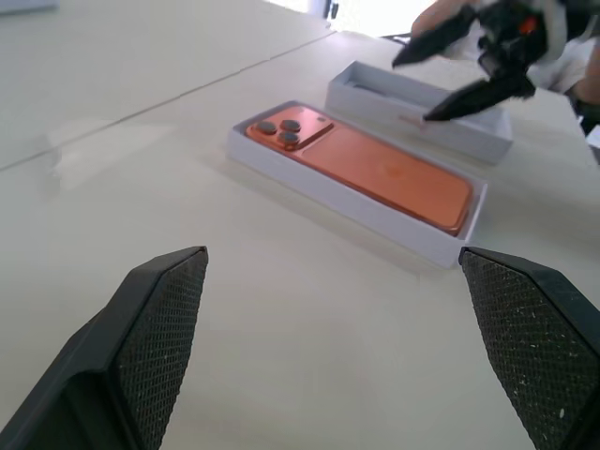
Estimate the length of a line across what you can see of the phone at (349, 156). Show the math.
Physical span: about 15.6 cm
Edge pixels: (267, 118), (467, 211)
Span in the image = sqrt((467 - 267)^2 + (211 - 118)^2) = 221 px
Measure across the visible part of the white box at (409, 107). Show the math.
Physical span: about 17.7 cm
Edge pixels: (330, 83), (512, 140)
Span in the image = sqrt((512 - 330)^2 + (140 - 83)^2) = 191 px
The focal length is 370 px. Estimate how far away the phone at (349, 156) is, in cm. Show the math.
Distance = focal length * physical span / span in the image = 370 * 15.6 / 221 = 26.1 cm
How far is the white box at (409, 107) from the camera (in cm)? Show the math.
Distance = focal length * physical span / span in the image = 370 * 17.7 / 191 = 34.3 cm
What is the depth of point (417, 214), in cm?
22.4
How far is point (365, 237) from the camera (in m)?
0.232
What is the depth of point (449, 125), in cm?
34.4
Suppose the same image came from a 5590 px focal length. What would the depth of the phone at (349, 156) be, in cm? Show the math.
Distance = focal length * physical span / span in the image = 5590 * 15.6 / 221 = 394.6 cm
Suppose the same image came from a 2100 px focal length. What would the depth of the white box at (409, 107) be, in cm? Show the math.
Distance = focal length * physical span / span in the image = 2100 * 17.7 / 191 = 194.6 cm
